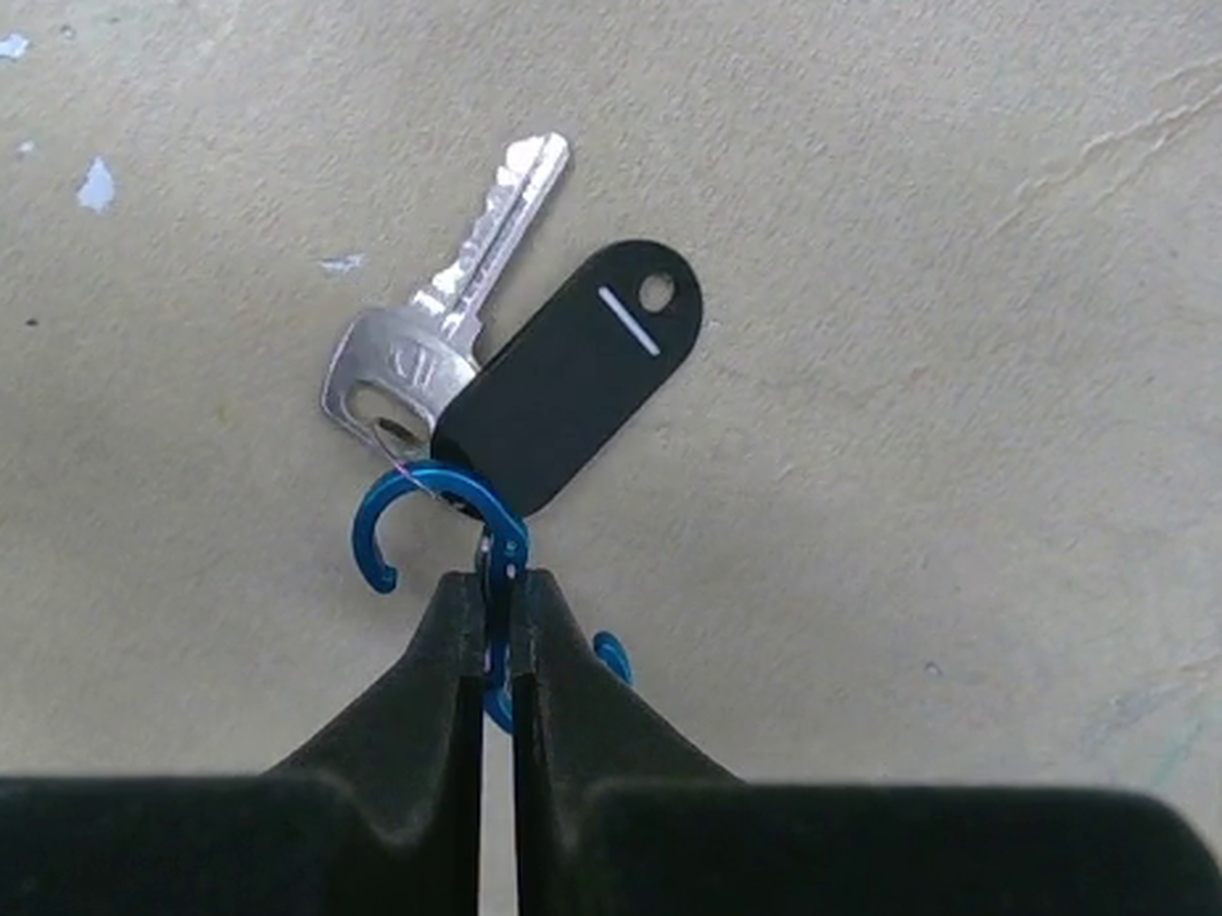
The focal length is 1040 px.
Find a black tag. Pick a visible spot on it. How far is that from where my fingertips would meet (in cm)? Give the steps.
Where the fingertips would meet: pixel (500, 594), depth ≈ 15.0 cm
Black tag: pixel (616, 331), depth ≈ 15.3 cm
Forward = object depth - fingertip depth = 15.3 - 15.0 = 0.3 cm
Right of the fingertips ≈ 1.7 cm
Down from the fingertips ≈ -3.8 cm
Total distance = √(forward² + right² + down²) = √(0.3² + 1.7² + (-3.8)²) = 4.2 cm
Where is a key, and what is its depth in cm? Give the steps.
Location: (405, 362)
Opposite edges: (356, 434), (555, 135)
Span in pixels = √((555 - 356)² + (434 - 135)²) = 359 px
Real span ≈ 5.4 cm
Depth = focal length × real span / span in pixels = 1040 × 5.4 / 359 = 15.6 cm
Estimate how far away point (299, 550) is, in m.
0.168
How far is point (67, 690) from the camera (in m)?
0.175
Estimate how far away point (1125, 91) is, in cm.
14.7
